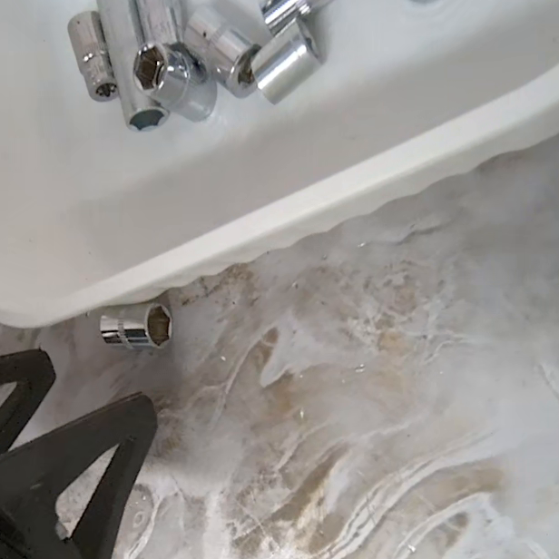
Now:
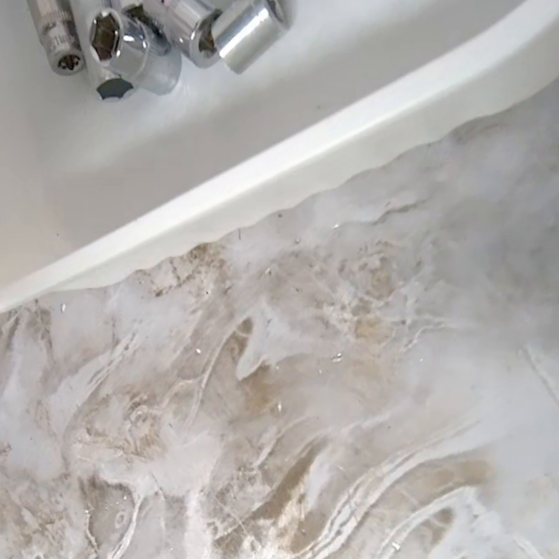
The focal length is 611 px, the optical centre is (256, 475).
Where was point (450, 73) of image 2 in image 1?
[492, 115]
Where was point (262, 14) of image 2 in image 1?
[300, 50]
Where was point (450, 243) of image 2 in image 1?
[471, 265]
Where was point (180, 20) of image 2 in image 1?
[220, 53]
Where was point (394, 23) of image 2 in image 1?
[424, 59]
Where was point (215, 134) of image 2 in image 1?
[247, 154]
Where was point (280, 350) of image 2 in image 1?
[305, 360]
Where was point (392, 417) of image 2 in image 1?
[411, 426]
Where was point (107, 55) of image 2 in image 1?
[150, 84]
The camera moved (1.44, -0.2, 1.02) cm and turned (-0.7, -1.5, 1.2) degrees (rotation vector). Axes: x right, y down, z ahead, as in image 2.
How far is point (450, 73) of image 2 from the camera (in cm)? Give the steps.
In image 1: (492, 115)
Lens distortion: small, but non-square pixels can throw off triangulation
Estimated depth ≈ 11.4 cm
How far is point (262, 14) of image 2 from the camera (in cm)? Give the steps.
In image 1: (300, 50)
Lens distortion: small, but non-square pixels can throw off triangulation
Estimated depth ≈ 18.7 cm
